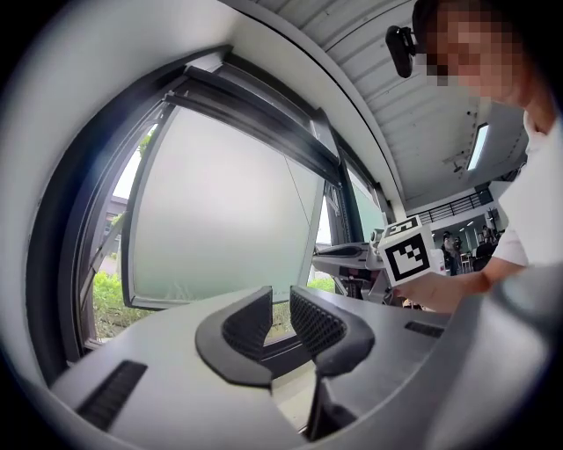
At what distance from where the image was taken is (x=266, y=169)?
57.4 cm

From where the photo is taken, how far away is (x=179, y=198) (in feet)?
1.257

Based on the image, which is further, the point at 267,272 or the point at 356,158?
the point at 356,158

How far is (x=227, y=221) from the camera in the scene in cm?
49.0

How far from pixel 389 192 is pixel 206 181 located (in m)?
3.254

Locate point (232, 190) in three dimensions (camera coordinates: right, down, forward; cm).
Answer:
(-18.5, -13.1, 49.4)

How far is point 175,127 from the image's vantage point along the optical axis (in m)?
0.340

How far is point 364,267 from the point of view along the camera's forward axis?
171 mm

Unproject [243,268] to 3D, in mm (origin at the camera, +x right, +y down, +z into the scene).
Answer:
(-155, 190, 534)

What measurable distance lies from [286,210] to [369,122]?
1.526 meters

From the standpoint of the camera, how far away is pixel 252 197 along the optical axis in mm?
545

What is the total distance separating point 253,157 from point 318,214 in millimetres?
457

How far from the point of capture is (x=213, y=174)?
0.445 m

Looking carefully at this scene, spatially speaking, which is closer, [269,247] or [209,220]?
[209,220]

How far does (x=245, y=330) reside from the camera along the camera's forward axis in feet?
0.224

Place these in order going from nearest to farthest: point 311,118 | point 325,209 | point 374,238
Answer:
point 374,238 → point 325,209 → point 311,118

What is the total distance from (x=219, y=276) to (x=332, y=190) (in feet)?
2.322
